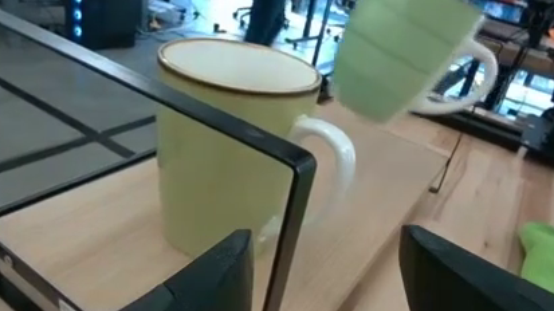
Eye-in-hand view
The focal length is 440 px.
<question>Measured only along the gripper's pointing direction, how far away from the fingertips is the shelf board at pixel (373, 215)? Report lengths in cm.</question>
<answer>23.4 cm</answer>
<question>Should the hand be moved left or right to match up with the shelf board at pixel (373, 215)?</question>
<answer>right</answer>
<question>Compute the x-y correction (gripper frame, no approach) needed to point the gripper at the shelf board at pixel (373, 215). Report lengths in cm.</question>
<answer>6.3 cm to the right / 10.4 cm down</answer>
